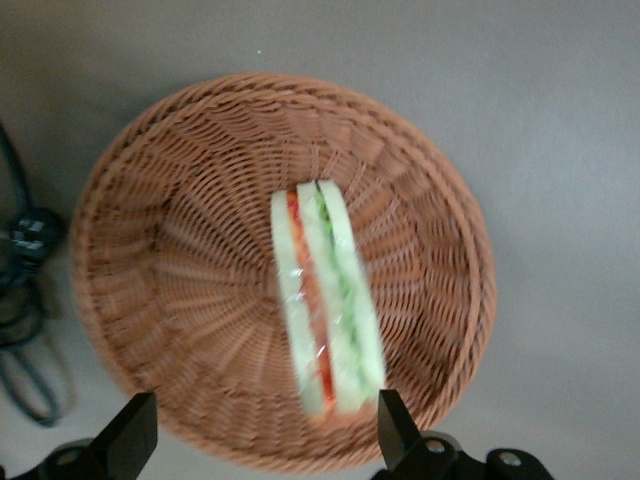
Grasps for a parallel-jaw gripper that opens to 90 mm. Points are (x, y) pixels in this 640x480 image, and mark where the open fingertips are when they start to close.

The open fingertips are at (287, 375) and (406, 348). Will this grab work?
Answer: Yes

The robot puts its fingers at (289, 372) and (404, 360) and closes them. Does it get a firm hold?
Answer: Yes

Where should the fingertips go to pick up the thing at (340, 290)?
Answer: [[275, 361], [407, 316]]

